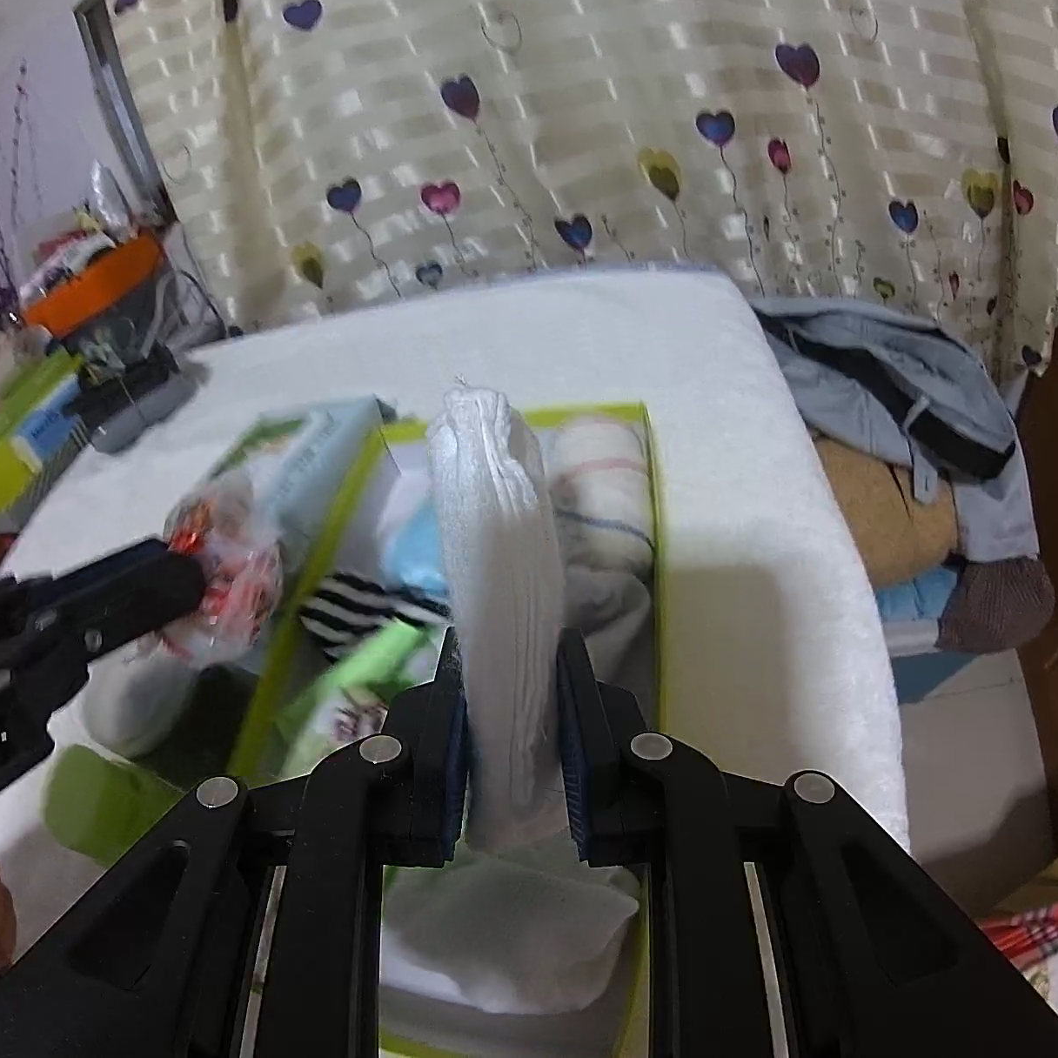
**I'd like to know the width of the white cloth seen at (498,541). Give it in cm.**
Close to 2.2 centimeters.

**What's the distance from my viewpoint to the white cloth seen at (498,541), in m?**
Its depth is about 0.106 meters.

